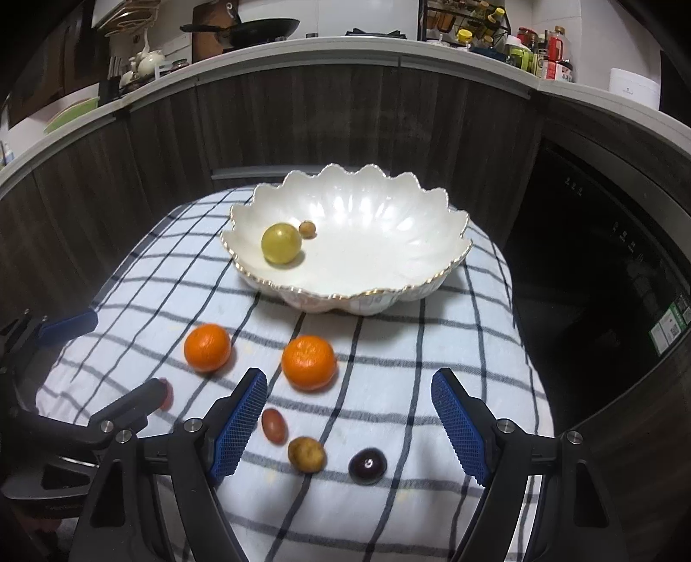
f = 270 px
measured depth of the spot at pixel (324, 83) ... 20.4 inches
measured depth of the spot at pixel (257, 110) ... 22.9 inches
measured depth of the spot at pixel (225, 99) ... 21.6 inches
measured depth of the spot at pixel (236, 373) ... 8.7 inches
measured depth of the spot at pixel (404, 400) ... 8.0 inches
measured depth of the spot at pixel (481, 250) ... 13.6 inches
